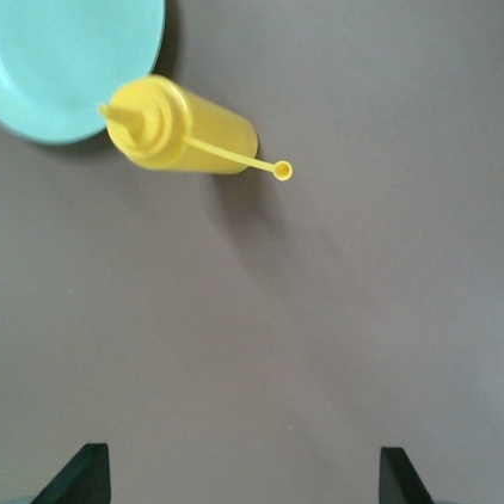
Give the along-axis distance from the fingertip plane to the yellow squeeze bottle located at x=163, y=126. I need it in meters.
0.090 meters
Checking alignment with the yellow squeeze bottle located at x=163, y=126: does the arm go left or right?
left
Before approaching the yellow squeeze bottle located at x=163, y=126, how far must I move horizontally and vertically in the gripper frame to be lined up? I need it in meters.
left by 0.048 meters and up by 0.134 meters
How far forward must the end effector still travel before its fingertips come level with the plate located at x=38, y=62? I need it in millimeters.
260 millimeters
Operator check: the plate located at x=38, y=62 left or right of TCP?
left
